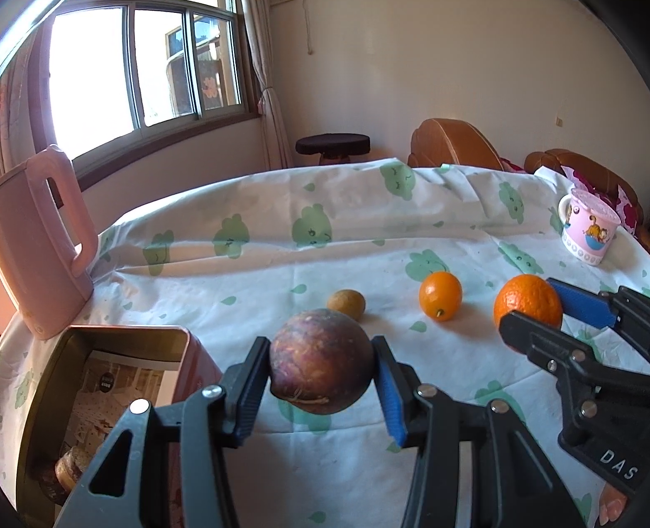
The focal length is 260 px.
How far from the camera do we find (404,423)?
0.211 feet

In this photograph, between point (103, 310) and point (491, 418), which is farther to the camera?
point (103, 310)

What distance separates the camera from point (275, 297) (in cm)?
21.2

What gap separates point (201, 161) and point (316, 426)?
162.2 cm

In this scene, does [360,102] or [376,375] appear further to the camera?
[360,102]

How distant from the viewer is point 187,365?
0.110 metres

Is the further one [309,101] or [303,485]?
[309,101]

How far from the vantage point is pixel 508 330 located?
3.82 inches

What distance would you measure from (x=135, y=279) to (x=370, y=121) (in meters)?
2.332

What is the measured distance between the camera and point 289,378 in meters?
0.089

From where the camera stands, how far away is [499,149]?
6.126 ft

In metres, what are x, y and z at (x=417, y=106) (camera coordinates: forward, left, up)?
(1.873, -0.837, 1.434)

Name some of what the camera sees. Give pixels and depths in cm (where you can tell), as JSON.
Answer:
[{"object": "open pink tin", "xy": [45, 393]}, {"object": "dark purple-brown round fruit", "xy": [321, 360], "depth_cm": 8.8}, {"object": "pink cartoon mug", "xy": [588, 226]}, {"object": "stool", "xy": [332, 144], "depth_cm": 174.9}, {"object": "small brownish-green fruit", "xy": [346, 304], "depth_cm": 17.8}, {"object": "pink kettle", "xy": [40, 248]}]

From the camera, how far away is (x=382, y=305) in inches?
7.81

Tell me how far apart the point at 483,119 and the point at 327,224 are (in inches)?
98.04

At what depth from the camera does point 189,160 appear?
1.252m

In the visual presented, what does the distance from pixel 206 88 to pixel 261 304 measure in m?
1.914

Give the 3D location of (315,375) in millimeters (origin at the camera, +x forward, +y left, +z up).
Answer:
(86, 3, -41)
